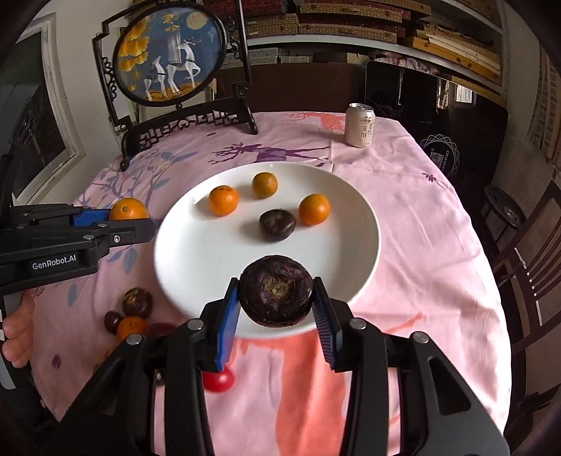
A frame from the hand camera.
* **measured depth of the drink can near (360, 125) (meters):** 0.385
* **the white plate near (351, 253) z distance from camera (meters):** 0.219
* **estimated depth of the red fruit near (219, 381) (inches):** 5.3
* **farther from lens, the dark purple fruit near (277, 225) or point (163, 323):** dark purple fruit near (277, 225)
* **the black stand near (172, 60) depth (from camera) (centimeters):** 36.6
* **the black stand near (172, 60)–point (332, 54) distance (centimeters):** 95.2
